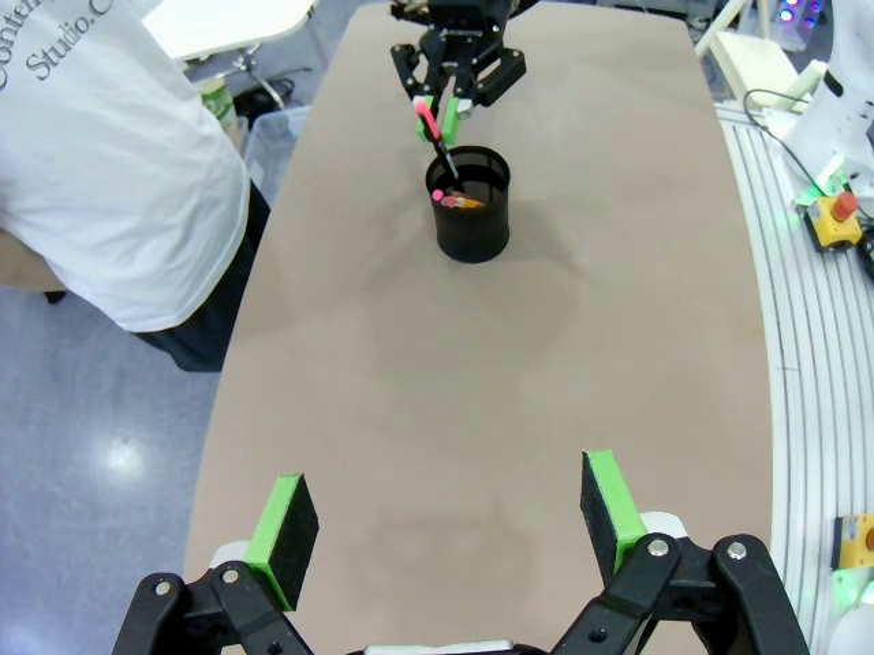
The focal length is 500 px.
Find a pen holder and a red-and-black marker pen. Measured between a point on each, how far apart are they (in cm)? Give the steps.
Pen holder: pixel (471, 235), depth ≈ 49.0 cm
Red-and-black marker pen: pixel (432, 133), depth ≈ 40.0 cm
Gap in the image plane ≈ 8.2 cm
Depth gap = 49.0 - 40.0 = 9.0 cm
Total distance = √(gap in the image plane² + depth gap²) = √(8.2² + 9.0²) = 12.2 cm
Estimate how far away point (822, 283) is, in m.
0.62
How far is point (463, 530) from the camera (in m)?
0.44
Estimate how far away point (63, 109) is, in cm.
37.5
